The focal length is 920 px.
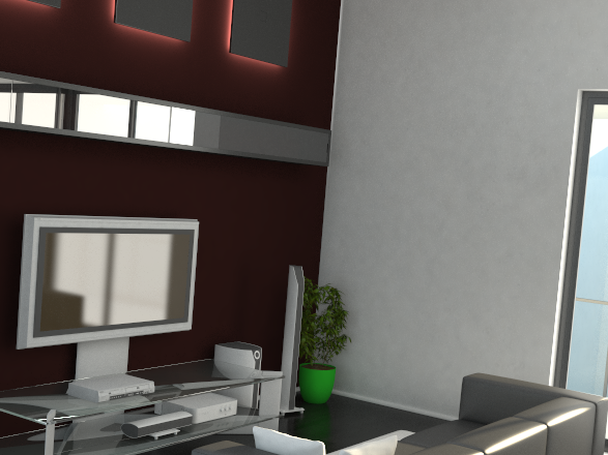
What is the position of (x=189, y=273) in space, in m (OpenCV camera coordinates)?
(-0.81, 0.33, 6.62)

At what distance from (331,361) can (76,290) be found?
104 inches

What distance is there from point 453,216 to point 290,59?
6.10 ft

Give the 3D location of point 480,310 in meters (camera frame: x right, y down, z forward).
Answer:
(1.41, 0.67, 7.25)

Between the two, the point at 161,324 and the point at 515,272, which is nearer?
the point at 161,324

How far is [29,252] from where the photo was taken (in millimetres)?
5574

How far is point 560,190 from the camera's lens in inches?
270

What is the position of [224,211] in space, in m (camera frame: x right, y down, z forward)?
(-0.61, -0.12, 7.15)

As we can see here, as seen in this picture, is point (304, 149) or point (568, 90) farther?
point (304, 149)

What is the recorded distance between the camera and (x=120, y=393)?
5.59 metres

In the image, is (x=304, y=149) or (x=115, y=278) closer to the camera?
(x=115, y=278)

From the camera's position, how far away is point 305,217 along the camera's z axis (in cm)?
798

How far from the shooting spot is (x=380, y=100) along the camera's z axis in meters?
7.84

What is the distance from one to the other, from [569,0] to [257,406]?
3.90m

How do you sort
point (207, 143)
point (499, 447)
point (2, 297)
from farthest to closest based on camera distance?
point (207, 143)
point (2, 297)
point (499, 447)

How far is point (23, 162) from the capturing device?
224 inches

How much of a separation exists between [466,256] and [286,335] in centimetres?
158

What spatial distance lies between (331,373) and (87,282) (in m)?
2.50

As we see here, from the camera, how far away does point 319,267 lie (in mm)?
8210

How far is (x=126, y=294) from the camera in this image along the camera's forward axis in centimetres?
618

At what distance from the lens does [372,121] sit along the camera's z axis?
7.89 meters

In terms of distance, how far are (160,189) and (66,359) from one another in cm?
134

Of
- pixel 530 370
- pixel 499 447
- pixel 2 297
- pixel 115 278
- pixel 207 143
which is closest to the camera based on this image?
pixel 499 447
